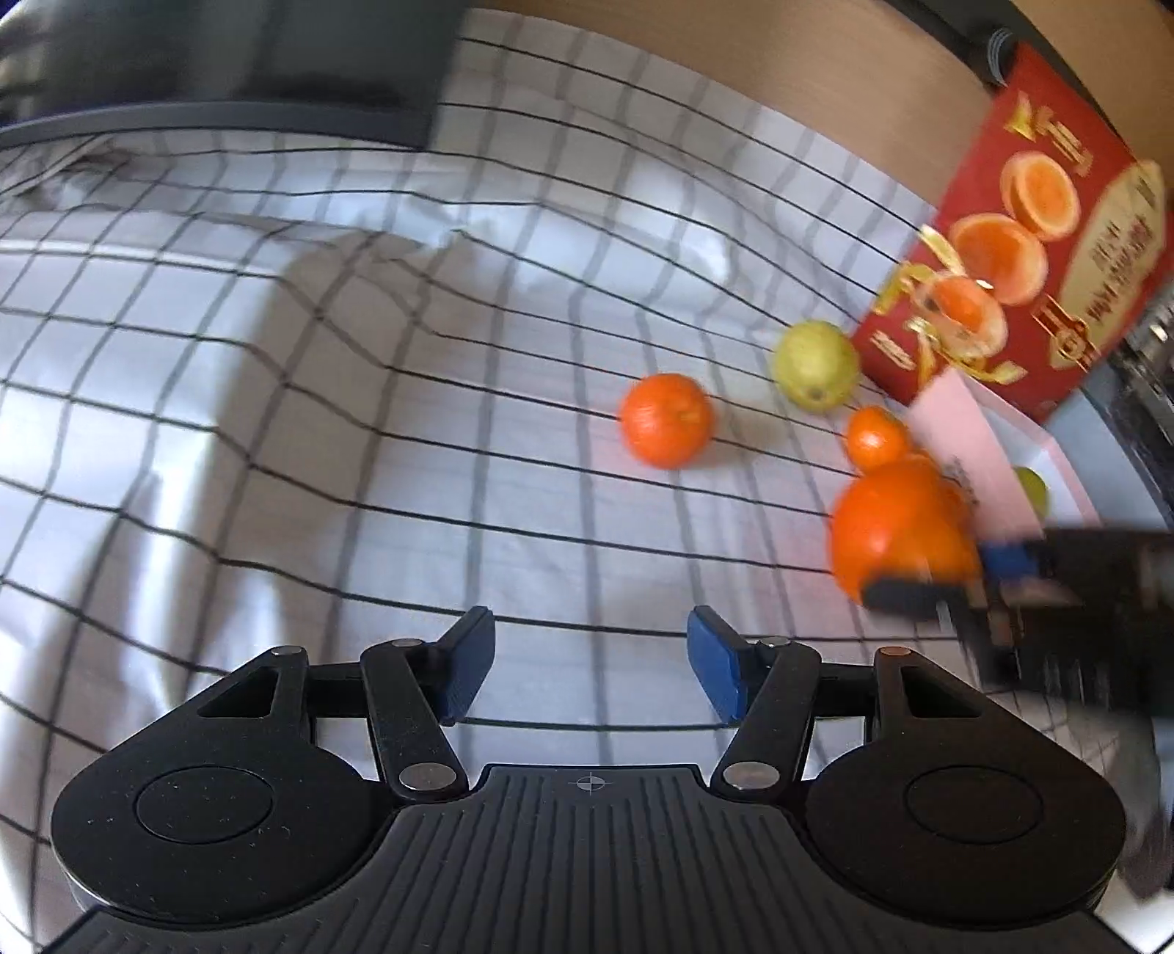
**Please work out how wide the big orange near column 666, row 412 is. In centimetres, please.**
4.5 cm

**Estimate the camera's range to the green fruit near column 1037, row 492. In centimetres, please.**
32.9 cm

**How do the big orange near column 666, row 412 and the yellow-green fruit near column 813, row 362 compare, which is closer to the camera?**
the big orange

